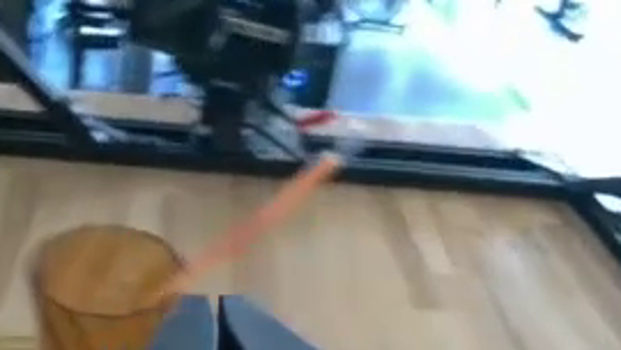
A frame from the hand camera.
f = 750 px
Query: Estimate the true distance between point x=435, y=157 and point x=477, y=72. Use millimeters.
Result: 2820mm
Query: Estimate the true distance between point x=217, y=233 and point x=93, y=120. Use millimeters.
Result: 182mm
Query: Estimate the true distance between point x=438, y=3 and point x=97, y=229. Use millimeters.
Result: 3930mm
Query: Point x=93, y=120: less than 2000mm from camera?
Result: yes
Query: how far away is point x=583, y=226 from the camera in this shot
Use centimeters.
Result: 78.3cm
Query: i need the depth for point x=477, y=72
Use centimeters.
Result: 356.4cm
